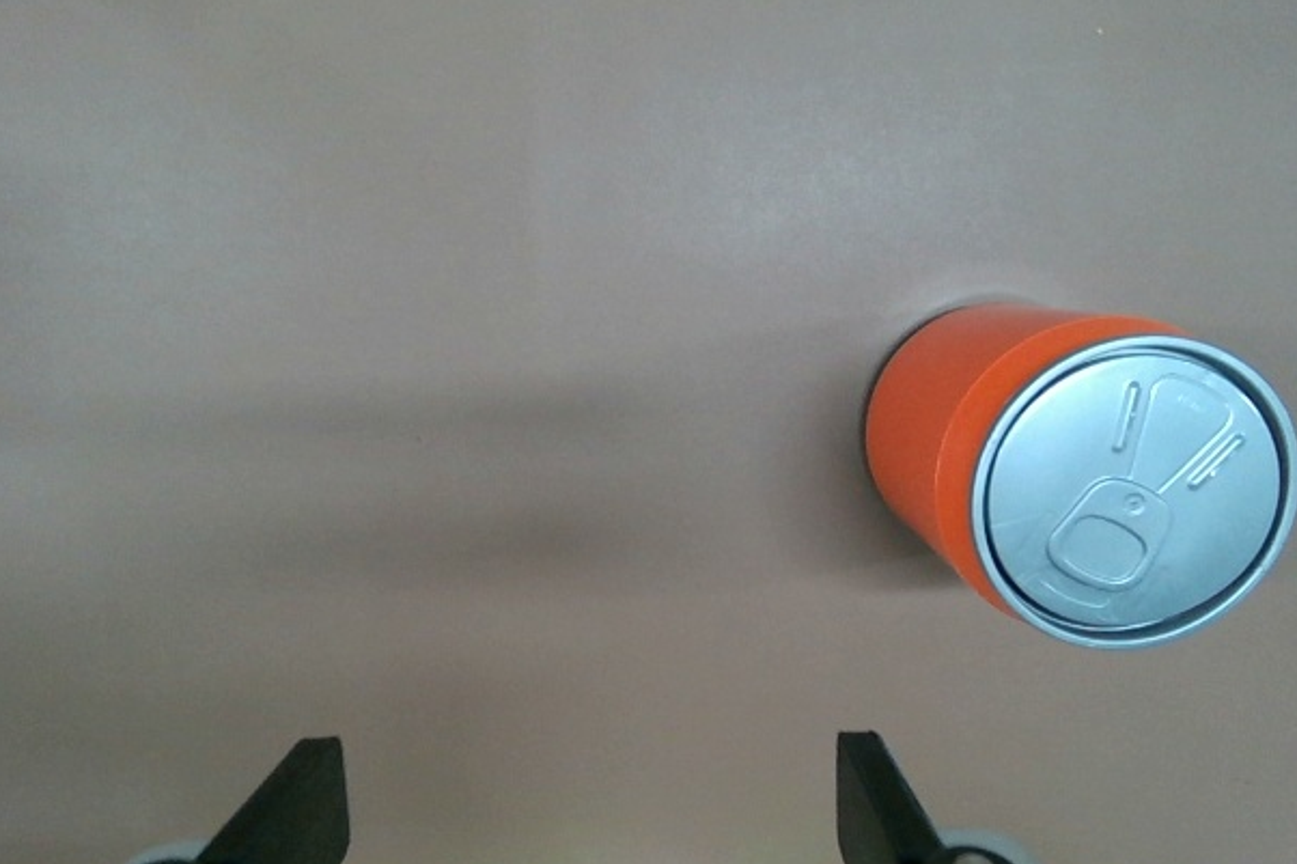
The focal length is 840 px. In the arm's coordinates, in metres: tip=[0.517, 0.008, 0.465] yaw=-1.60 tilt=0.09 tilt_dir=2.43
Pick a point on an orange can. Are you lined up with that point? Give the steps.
Orange can: at (1099, 470)
Going straight down, the gripper lands at: (661, 407)
Gap right in the picture ≈ 0.233 m
Gap up in the picture ≈ -0.006 m
Picture right, in the arm's axes = (cos(yaw), sin(yaw)) = (cos(-1.60), sin(-1.60)) = (-0.029, -1.000)
Picture up, in the arm's axes = (-sin(yaw), cos(yaw)) = (1.000, -0.029)
Move = gap right * picture right + gap up * picture up = 0.233 * (-0.029, -1.000) + (-0.006) * (1.000, -0.029) = (-0.013, -0.233) m
Goal = tip + move = (0.517, 0.008) + (-0.013, -0.233) = (0.504, -0.225) m
Length of the move = sqrt((-0.013)^2 + (-0.233)^2) = 0.233 m
Lined up (within 0.02 m)? 0.233 >= 0.02, so no
